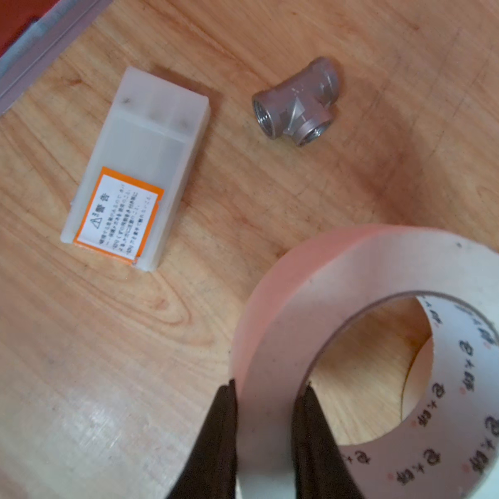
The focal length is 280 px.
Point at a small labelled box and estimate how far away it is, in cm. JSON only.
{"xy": [124, 205], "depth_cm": 14.8}
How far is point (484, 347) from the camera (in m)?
0.09
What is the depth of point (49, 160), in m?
0.16
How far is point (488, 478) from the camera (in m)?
0.09
